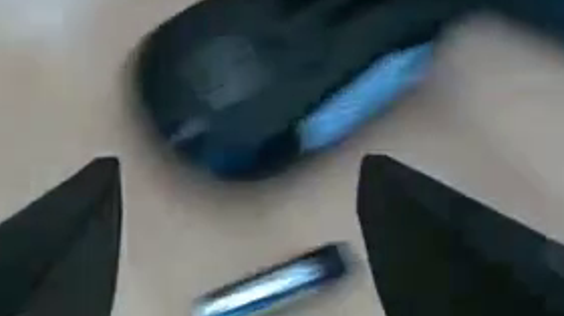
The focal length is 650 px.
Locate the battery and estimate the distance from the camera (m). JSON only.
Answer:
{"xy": [270, 288], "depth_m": 0.175}

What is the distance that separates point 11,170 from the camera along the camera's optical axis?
19.1cm

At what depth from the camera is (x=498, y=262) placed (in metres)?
0.07

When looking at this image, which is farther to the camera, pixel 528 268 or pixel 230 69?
pixel 230 69

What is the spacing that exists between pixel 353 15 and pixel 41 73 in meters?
0.11

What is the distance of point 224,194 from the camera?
0.20 m

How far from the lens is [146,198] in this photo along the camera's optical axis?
0.629 feet

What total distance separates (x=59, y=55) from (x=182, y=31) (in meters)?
0.05

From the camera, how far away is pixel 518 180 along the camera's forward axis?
0.21 m

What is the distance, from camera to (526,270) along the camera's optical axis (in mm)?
73

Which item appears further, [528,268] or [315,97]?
[315,97]

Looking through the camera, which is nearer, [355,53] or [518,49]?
[355,53]

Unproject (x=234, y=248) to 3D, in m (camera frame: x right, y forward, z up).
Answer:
(-0.014, 0.187, -0.025)

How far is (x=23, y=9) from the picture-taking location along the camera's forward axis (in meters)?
0.23

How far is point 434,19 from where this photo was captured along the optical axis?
0.22 metres

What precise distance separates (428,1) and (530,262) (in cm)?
17.0

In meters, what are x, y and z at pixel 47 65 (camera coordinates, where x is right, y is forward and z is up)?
(-0.082, 0.218, 0.032)

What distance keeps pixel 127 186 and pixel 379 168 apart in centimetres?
11.0
